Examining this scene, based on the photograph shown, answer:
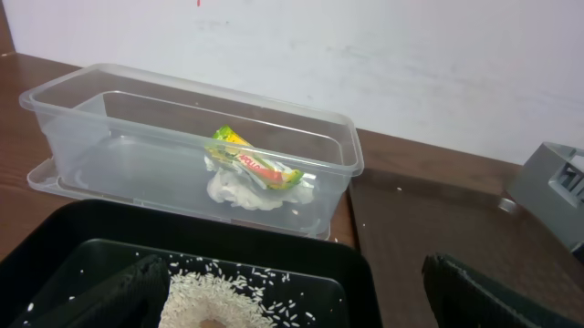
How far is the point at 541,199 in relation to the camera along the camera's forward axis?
45.9cm

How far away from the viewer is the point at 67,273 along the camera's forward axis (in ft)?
0.780

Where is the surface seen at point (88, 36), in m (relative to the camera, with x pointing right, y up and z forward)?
(-0.382, 0.238, 0.545)

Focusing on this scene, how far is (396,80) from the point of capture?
1.849ft

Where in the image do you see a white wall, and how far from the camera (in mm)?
(365, 55), 541 mm

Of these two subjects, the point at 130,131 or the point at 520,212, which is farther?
the point at 520,212

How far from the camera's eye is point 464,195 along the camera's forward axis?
47.3 cm

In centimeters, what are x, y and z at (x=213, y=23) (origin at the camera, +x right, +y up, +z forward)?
(-14.4, 25.2, 52.4)

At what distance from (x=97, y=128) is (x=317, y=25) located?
39.3 cm

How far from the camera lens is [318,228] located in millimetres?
325

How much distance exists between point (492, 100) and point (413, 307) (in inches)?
18.97

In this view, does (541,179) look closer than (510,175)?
Yes

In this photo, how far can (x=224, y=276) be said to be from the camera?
10.47 inches

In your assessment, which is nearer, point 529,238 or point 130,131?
point 130,131

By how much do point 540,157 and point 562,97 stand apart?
7.69 inches

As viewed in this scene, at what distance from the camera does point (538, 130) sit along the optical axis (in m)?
0.609

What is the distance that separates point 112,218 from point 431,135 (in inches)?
23.05

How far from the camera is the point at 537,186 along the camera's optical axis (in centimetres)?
47.1
